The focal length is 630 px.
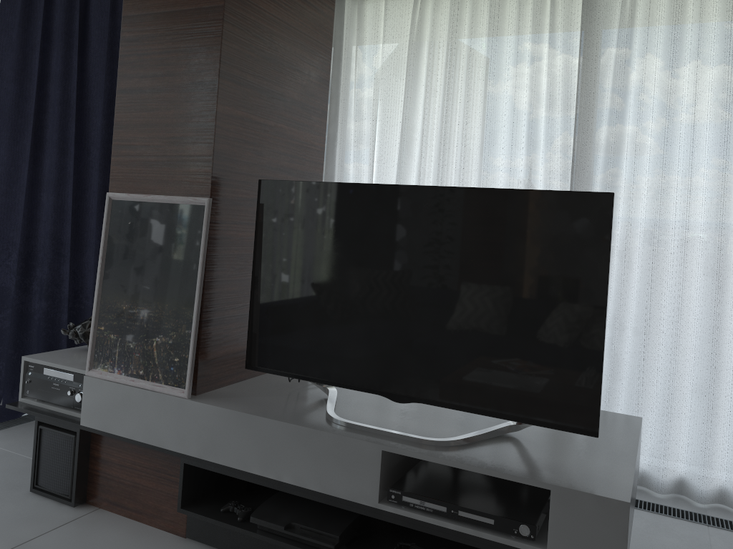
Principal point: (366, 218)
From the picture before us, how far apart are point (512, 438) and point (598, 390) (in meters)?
0.35

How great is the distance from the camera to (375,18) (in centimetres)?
367

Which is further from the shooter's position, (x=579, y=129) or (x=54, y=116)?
(x=54, y=116)

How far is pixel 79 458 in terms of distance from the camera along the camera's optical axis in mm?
2401

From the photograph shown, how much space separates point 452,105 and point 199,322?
6.15 feet

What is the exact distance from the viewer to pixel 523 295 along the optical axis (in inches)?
75.1

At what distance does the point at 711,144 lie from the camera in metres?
2.91

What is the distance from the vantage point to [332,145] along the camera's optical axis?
3771 millimetres

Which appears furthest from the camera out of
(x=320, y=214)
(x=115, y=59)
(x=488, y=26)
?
(x=115, y=59)

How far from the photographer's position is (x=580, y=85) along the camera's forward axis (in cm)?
315

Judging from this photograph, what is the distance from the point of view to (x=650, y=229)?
2966 millimetres

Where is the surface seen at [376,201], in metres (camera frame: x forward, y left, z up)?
(2.13, -0.03, 0.06)

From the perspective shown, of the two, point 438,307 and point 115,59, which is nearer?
point 438,307

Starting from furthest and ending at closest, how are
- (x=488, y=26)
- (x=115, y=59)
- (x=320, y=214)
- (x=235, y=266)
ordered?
(x=115, y=59)
(x=488, y=26)
(x=235, y=266)
(x=320, y=214)

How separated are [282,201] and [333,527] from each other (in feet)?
3.60

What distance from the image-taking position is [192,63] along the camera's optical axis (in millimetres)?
2303

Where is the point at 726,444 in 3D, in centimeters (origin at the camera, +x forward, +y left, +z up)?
(283, -161, -101)

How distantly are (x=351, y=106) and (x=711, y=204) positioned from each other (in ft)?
6.44

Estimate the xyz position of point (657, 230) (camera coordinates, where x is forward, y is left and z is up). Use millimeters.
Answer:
(2927, -1347, -57)

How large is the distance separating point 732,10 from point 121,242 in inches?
110

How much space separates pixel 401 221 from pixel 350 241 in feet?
0.65

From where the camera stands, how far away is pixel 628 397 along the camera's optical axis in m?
2.99

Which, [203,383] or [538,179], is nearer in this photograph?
[203,383]
